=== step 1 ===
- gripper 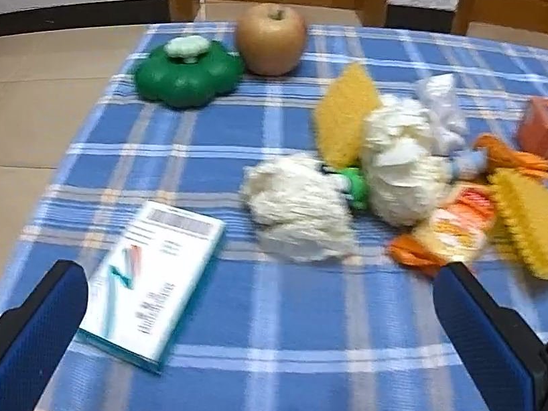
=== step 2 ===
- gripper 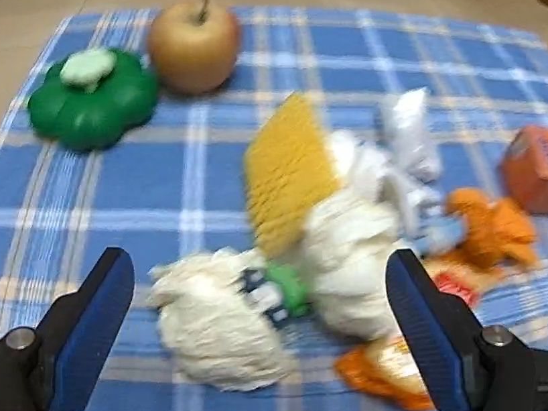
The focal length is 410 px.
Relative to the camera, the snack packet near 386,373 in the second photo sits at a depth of 15.6 cm.
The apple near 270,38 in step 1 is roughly 6.4 cm across.
